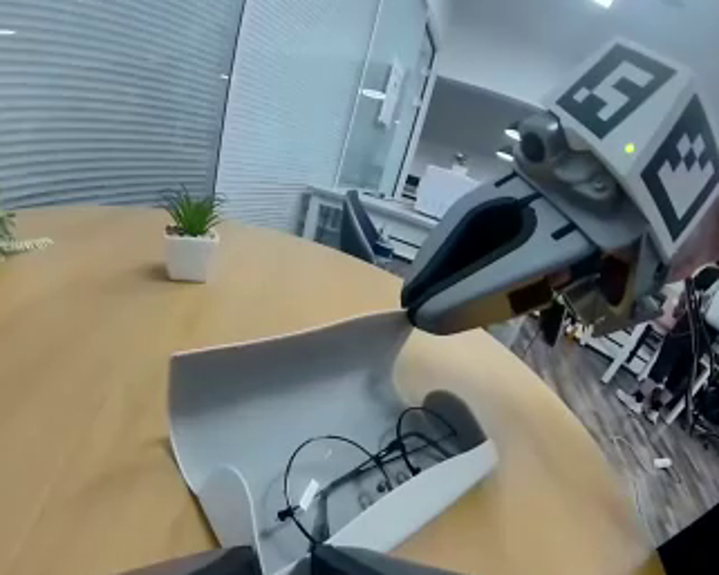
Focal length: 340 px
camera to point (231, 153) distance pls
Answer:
111.3cm
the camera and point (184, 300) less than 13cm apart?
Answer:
nope
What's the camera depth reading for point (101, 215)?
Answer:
48.8cm
